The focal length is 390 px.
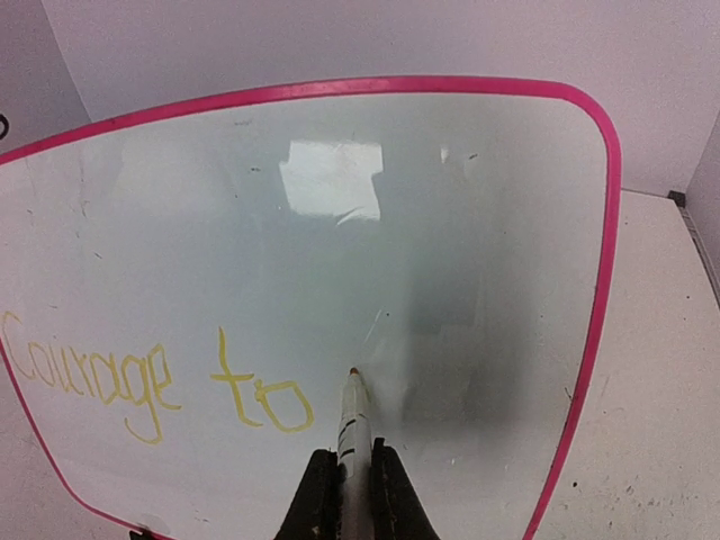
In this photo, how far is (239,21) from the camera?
0.478 m

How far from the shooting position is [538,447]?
149mm

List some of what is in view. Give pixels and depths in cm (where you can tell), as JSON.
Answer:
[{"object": "board", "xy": [450, 225], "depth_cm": 13.1}, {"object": "white marker", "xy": [353, 411]}]

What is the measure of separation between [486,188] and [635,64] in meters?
0.460

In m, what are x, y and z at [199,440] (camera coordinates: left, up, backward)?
(0.079, -0.088, -0.180)

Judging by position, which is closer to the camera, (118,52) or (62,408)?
(62,408)

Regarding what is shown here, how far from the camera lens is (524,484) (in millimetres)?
156

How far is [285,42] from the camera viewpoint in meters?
0.490

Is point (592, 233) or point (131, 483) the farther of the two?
point (131, 483)

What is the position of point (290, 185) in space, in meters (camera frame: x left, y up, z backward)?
(0.022, 0.031, -0.135)

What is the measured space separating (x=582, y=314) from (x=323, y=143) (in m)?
0.116

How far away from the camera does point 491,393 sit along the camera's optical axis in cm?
14.7

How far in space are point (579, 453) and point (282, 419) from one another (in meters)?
0.245

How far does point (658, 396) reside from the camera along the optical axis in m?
0.264

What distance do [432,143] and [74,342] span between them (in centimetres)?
21.1

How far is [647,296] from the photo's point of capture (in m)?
0.337

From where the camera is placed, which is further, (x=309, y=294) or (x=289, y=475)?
(x=289, y=475)

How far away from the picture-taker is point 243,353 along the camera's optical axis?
160mm
